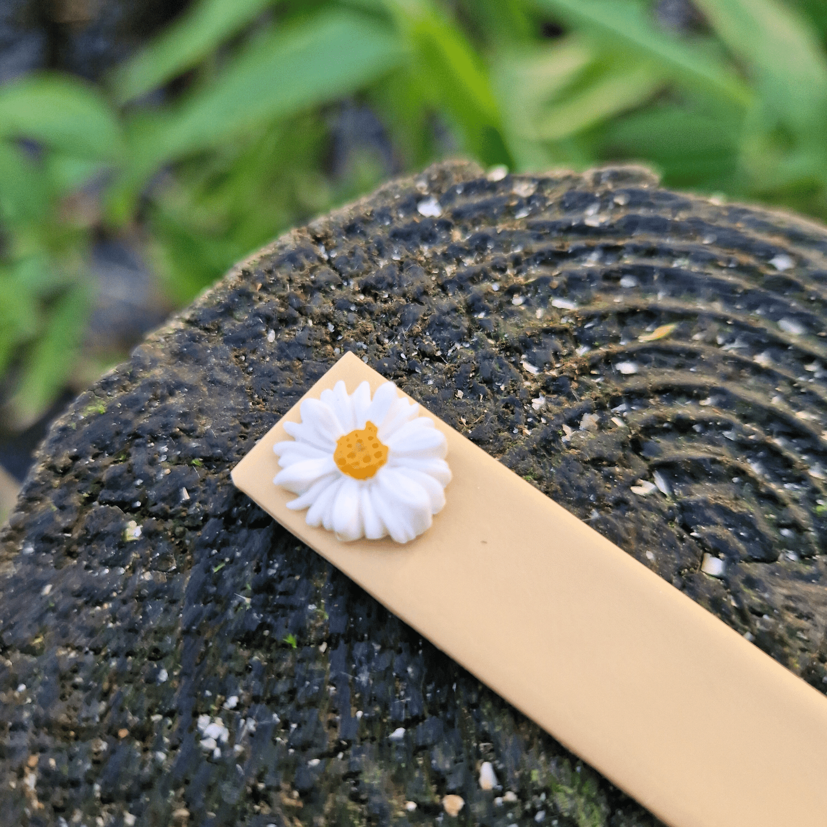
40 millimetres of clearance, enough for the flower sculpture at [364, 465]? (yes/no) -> Yes.
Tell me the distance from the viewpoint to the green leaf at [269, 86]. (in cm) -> 16.7 centimetres from the camera.
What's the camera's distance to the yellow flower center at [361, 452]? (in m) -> Close to 0.086 metres.
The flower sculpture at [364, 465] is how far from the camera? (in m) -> The camera is 0.086 metres from the flower sculpture at [364, 465].
